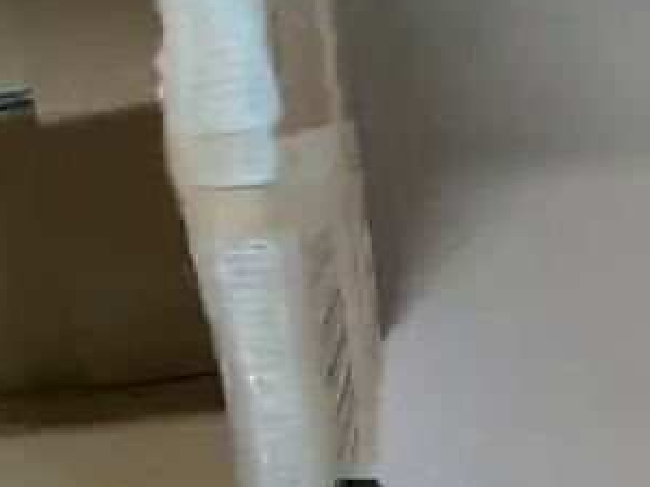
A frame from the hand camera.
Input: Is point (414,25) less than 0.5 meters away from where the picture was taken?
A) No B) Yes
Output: B
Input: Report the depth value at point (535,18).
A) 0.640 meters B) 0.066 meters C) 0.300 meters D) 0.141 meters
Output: C
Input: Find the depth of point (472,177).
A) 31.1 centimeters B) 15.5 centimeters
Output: A
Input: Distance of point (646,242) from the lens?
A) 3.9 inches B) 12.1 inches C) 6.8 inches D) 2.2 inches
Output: B
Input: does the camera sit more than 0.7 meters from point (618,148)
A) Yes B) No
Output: B
